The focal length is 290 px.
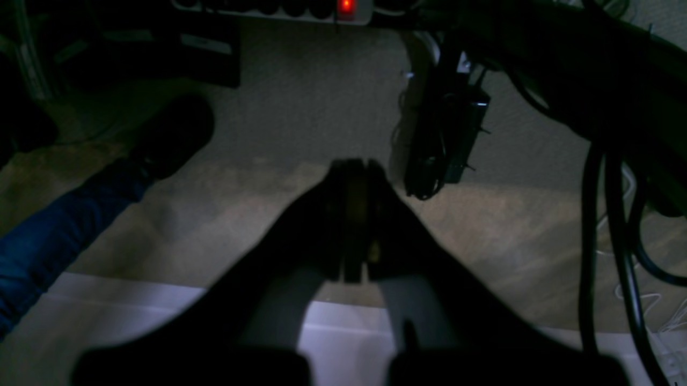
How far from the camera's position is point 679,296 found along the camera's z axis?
1.013 meters

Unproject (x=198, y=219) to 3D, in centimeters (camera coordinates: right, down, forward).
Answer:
(-46.5, 7.2, 89.6)

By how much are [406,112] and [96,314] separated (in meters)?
1.236

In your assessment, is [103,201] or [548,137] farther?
[548,137]

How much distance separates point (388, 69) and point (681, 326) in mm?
1549

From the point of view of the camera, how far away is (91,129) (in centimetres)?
72.3

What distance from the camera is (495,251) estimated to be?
975 millimetres

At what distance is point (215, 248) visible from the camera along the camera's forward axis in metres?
0.982

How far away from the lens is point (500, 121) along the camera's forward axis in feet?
2.285

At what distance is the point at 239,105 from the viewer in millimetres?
660

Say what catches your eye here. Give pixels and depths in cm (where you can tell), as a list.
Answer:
- dark shoe (171,133): 63.9 cm
- red light (348,6)

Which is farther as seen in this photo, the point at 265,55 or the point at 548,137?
the point at 548,137

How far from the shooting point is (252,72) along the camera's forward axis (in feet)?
1.996

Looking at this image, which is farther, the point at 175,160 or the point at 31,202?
the point at 31,202

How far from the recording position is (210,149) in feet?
2.419

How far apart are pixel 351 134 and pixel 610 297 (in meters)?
1.229

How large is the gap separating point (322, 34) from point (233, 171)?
1.370 ft

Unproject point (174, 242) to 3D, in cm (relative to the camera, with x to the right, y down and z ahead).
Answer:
(-58.4, 15.5, 97.2)
